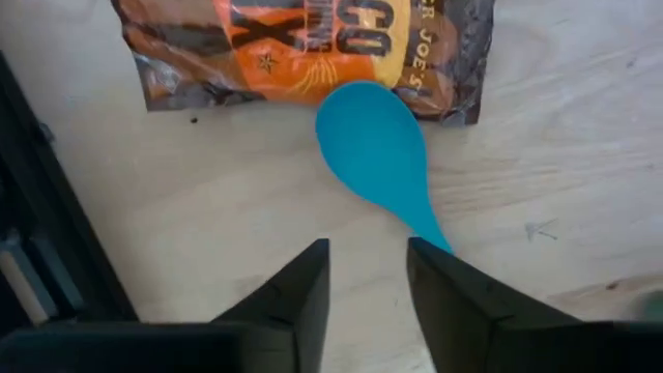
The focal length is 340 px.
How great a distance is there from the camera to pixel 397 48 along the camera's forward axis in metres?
0.11

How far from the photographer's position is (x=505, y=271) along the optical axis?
0.14 meters

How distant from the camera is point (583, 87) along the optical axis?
12.4cm

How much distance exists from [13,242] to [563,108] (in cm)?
22.8

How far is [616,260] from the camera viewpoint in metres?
0.14

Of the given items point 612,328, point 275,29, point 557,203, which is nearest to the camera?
point 612,328

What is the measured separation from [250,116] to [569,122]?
0.409 feet

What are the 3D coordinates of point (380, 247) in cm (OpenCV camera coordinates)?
(2.0, 2.5, 14.6)

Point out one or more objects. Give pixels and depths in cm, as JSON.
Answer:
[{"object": "blue spoon", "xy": [378, 166], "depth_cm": 13.1}, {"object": "dark orange snack packet", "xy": [311, 41], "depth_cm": 11.1}]

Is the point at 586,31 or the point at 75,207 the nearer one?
the point at 586,31

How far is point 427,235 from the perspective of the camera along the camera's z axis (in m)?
0.14

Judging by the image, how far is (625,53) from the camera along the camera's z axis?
120 mm

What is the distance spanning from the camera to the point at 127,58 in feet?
0.44

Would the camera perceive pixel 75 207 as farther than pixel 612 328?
Yes

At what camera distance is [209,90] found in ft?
0.39

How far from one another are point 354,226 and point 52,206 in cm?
12.1

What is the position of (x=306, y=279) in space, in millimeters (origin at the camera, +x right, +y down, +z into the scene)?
(-6, 20, 75)

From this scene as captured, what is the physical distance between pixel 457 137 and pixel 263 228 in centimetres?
9.0
